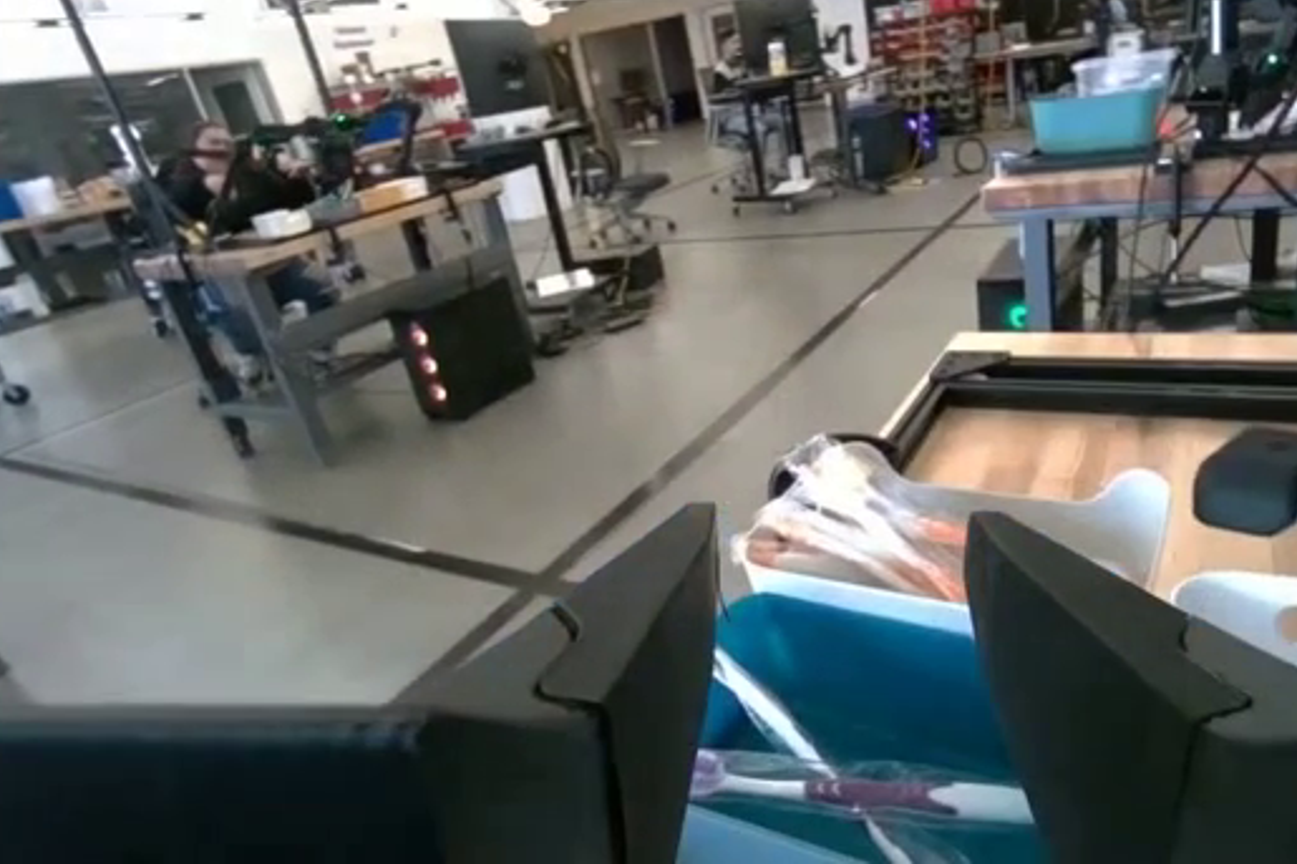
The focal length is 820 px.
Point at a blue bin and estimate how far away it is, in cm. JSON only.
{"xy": [1079, 122], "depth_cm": 169.2}
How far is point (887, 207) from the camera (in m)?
5.588
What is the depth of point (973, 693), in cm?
35.9
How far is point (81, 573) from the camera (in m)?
2.701
